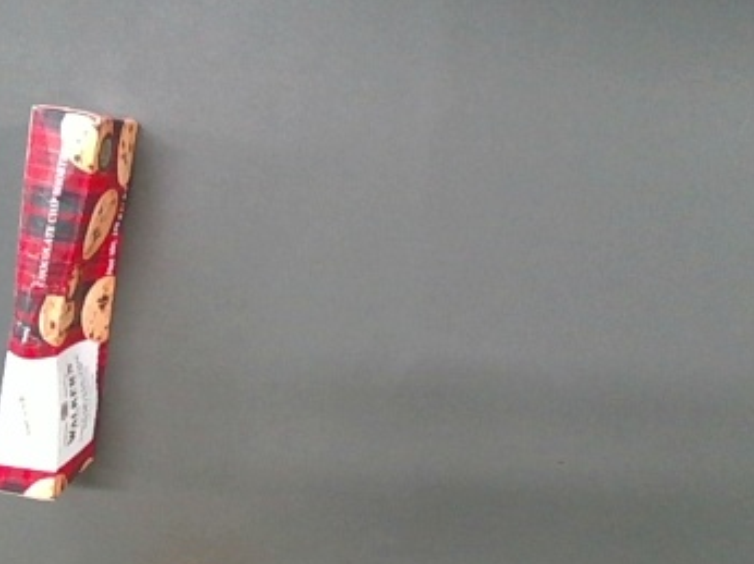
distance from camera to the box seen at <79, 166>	46.5 cm
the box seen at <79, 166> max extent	22.7 cm
